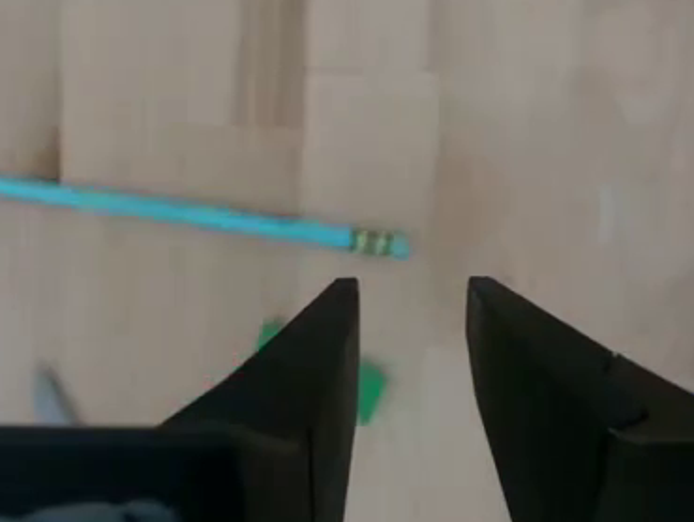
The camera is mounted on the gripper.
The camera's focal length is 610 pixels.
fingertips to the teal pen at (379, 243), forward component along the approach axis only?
10.4 cm

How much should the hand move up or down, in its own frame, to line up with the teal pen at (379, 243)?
Down by 3.8 cm

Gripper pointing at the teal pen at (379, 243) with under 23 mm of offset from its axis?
Nope

